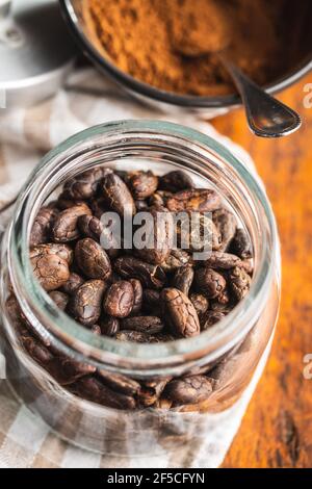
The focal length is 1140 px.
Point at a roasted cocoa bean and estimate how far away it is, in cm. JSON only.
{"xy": [101, 393], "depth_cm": 39.7}
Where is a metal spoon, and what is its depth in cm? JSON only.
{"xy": [262, 106], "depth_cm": 48.3}
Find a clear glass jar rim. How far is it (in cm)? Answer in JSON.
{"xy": [108, 343], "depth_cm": 37.0}
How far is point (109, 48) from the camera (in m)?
0.520
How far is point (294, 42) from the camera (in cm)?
54.8
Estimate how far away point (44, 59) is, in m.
0.521
